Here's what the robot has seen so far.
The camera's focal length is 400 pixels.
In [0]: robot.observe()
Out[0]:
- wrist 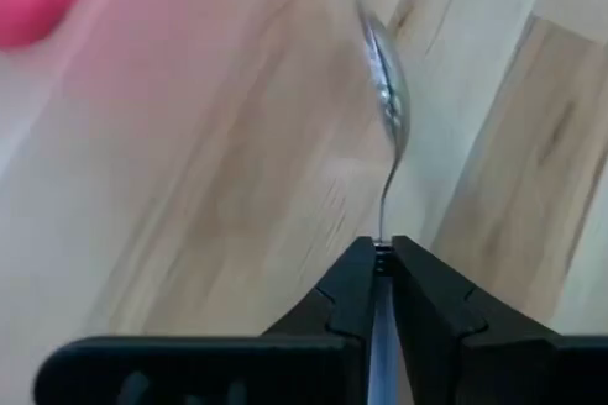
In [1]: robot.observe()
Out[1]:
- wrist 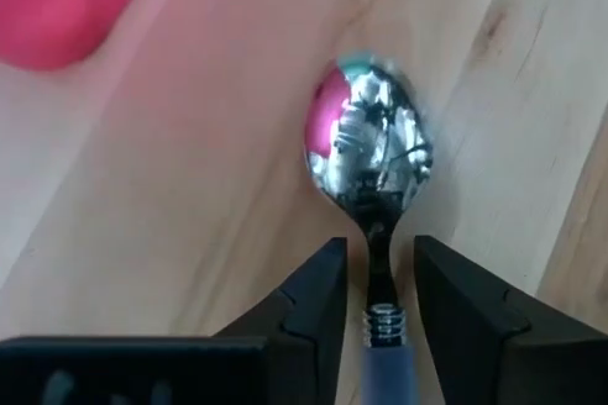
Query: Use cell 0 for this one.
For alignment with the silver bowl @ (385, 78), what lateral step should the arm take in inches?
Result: Right by 0.1 inches
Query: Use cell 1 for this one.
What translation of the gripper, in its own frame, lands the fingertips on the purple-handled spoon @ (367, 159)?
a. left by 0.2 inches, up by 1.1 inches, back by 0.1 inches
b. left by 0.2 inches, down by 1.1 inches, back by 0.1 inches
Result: a
